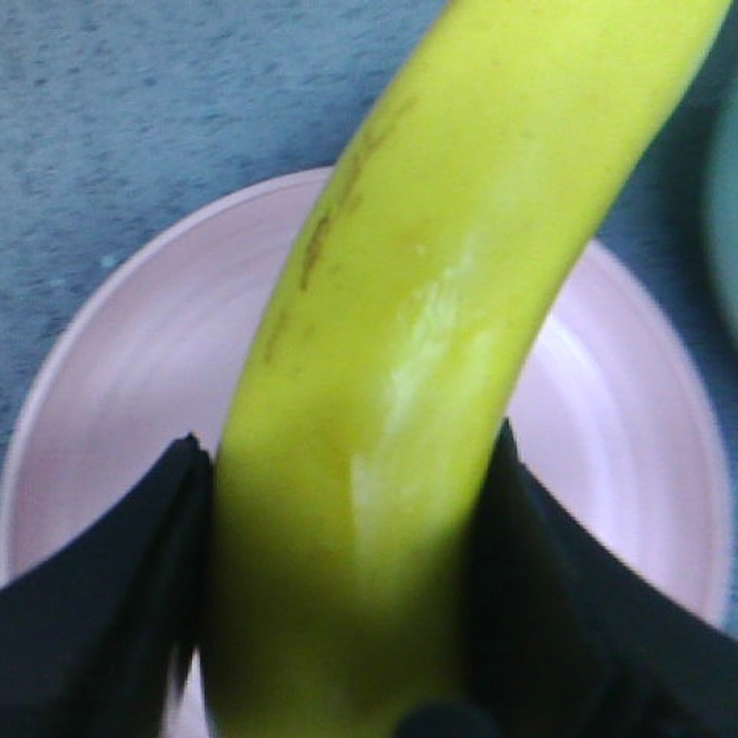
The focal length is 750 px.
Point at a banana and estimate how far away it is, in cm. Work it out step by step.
Pixel: (458, 208)
Edges: (274, 291), (514, 384)
Apparent span = √((514 - 274)² + (384 - 291)²) = 257 px
True span ≈ 3.6 cm
Depth = focal length × true span / apparent span = 750 × 3.6 / 257 = 10.5 cm
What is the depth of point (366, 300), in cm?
9.8
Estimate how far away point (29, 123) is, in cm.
23.4
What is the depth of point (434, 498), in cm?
10.1
